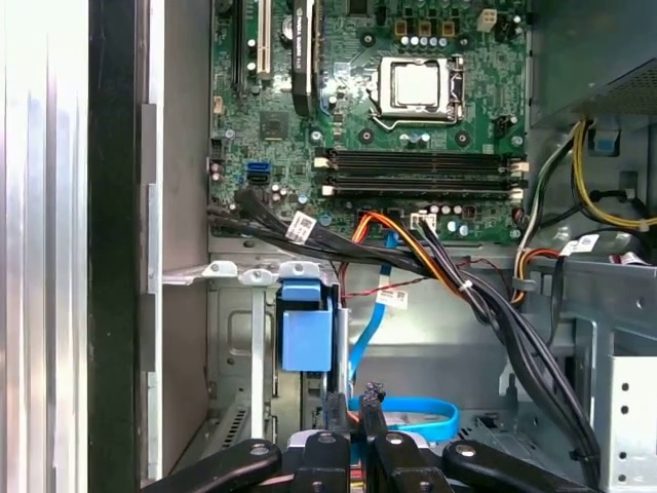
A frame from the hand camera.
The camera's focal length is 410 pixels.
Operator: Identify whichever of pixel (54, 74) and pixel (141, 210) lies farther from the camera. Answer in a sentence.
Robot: Between pixel (54, 74) and pixel (141, 210), the one lying at greater depth is pixel (54, 74).
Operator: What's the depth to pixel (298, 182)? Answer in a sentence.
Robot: The distance from the camera to pixel (298, 182) comes out to 0.312 m.
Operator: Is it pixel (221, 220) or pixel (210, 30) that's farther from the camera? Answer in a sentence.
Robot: Comparing how far pixel (221, 220) and pixel (210, 30) are from the camera, the farther is pixel (210, 30).
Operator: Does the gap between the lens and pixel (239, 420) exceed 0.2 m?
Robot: yes
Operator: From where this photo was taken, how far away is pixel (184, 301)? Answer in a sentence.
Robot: The image puts pixel (184, 301) at a depth of 0.267 m.
